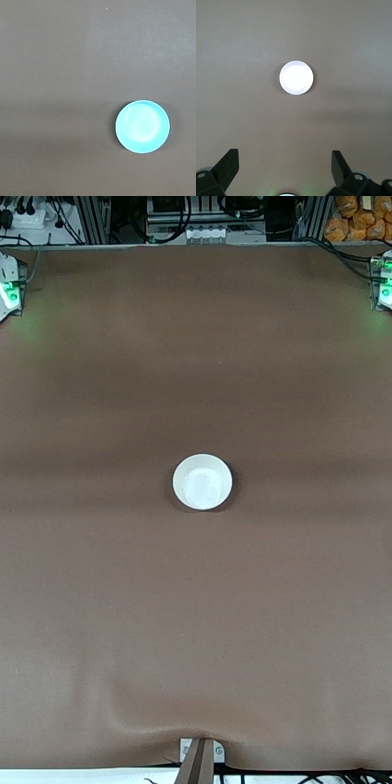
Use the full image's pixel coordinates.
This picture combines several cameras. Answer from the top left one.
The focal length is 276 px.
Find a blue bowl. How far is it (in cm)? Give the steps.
Pixel: (143, 126)
Endpoints: (115, 127), (170, 127)
Size in the image = 170 - 115 = 55 px
Physical size ~ 12.5 cm
Depth = focal length * physical size / size in the image = 276 * 12.5 / 55 = 62.7 cm
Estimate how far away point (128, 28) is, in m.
0.625
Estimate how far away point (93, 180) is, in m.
0.670
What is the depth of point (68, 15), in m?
0.624
